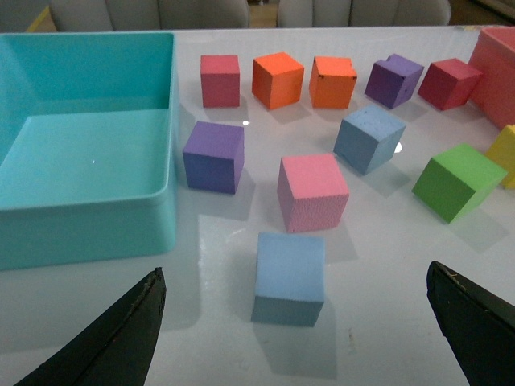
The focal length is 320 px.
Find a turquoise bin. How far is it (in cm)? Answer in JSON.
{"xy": [77, 137], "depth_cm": 45.1}
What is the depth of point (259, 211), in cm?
38.0
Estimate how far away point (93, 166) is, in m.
0.41
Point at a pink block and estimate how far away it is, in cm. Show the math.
Pixel: (311, 185)
Edge pixels: (310, 155), (316, 229)
Size in the image = sqrt((316 - 310)^2 + (229 - 155)^2) = 74 px
Physical size ≈ 8.2 cm
Depth = focal length * physical size / size in the image = 320 * 8.2 / 74 = 35.5 cm
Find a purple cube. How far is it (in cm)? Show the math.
Pixel: (213, 152)
Edge pixels: (208, 189), (217, 124)
Size in the image = sqrt((217 - 208)^2 + (189 - 124)^2) = 66 px
Physical size ≈ 7.8 cm
Depth = focal length * physical size / size in the image = 320 * 7.8 / 66 = 37.8 cm
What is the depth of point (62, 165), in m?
0.41
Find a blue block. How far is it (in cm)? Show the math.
Pixel: (290, 293)
Edge pixels: (256, 276), (324, 282)
Size in the image = sqrt((324 - 256)^2 + (282 - 276)^2) = 68 px
Physical size ≈ 5.4 cm
Depth = focal length * physical size / size in the image = 320 * 5.4 / 68 = 25.4 cm
